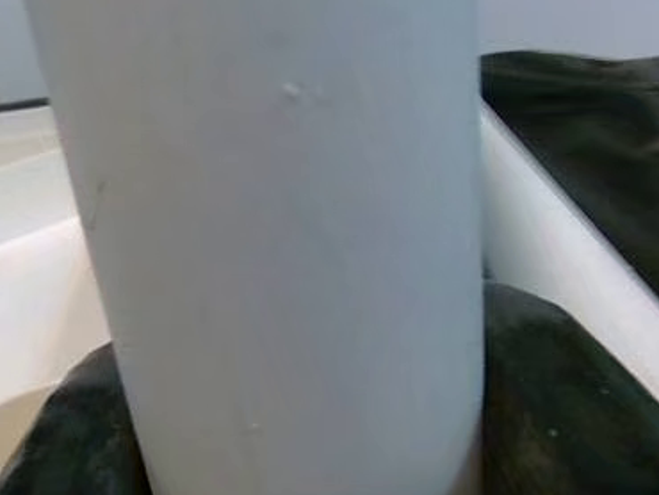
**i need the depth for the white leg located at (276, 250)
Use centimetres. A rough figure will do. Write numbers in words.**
Six centimetres.

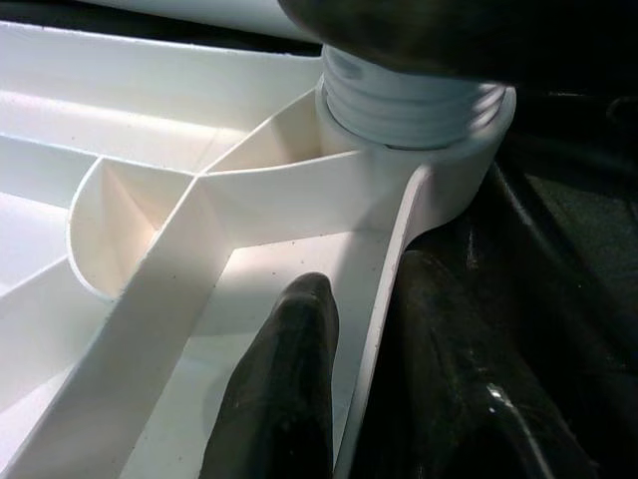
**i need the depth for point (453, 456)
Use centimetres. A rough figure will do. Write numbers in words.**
Six centimetres.

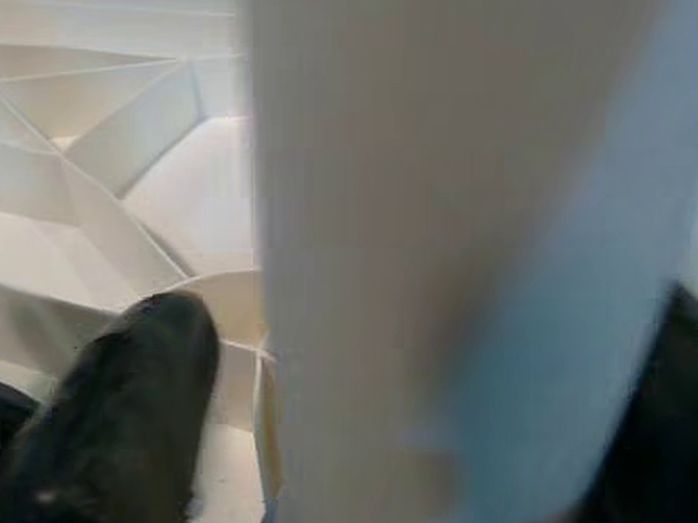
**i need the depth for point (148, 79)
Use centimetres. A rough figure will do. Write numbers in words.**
Twenty-nine centimetres.

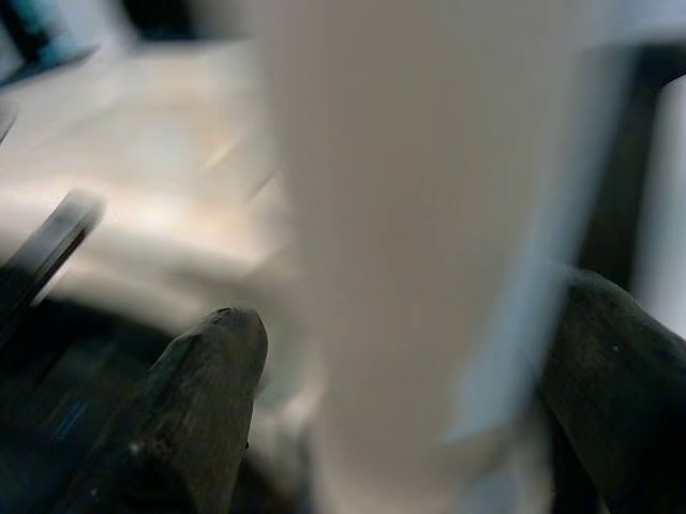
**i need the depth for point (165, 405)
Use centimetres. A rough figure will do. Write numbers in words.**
Six centimetres.

